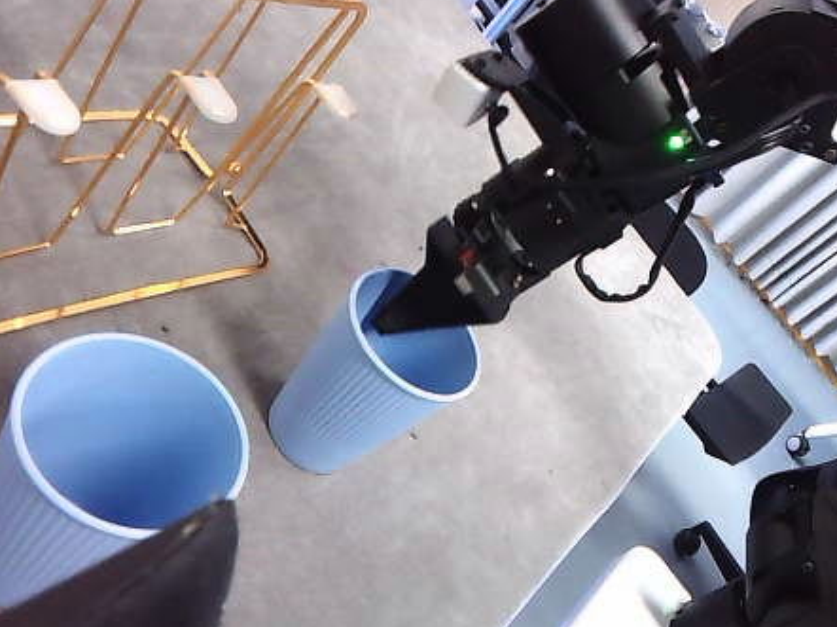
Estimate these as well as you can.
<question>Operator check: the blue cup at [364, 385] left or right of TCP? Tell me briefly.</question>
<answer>In this image, the blue cup at [364, 385] sits on the gripper's left.</answer>
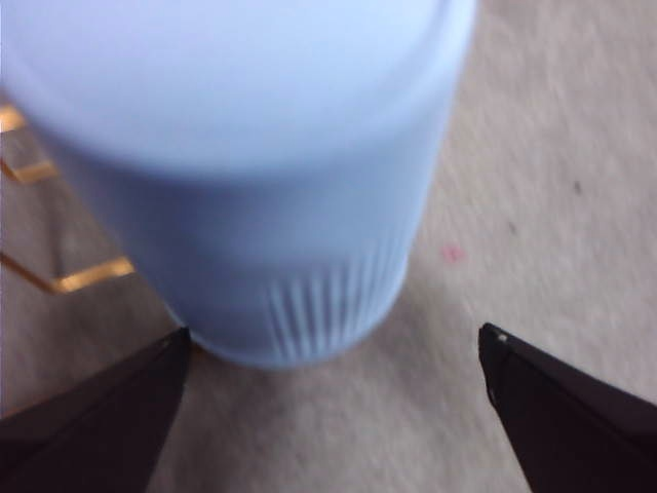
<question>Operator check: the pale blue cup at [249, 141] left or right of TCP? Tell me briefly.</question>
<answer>In this image, the pale blue cup at [249, 141] sits on the gripper's left.</answer>
